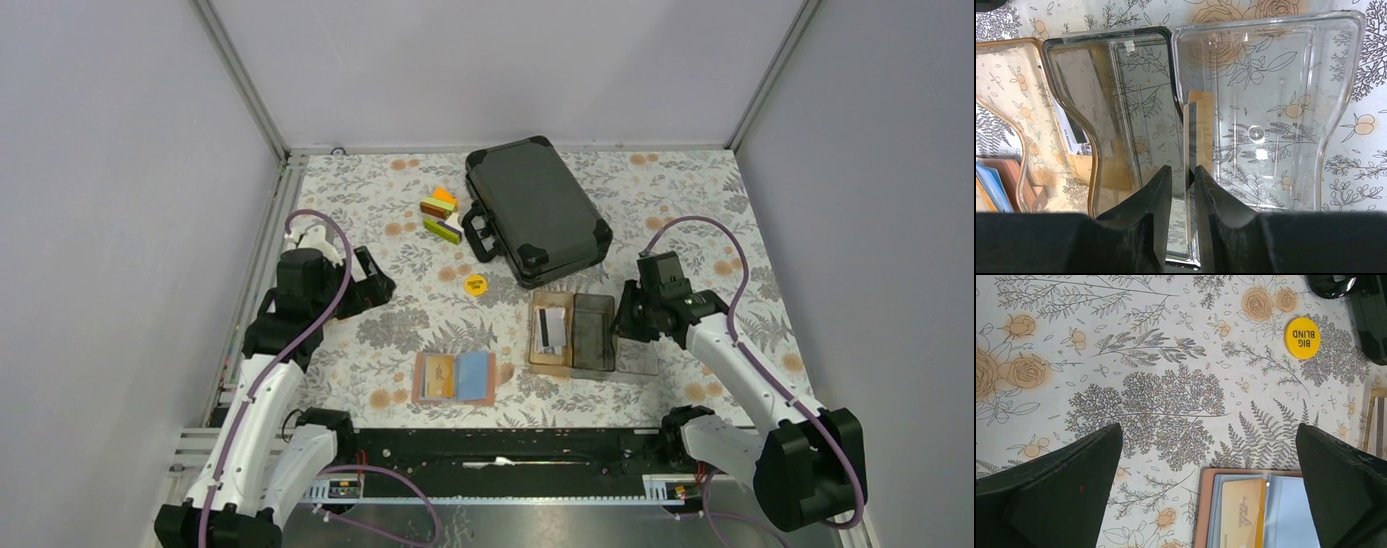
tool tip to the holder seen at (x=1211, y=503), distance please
7.5 inches

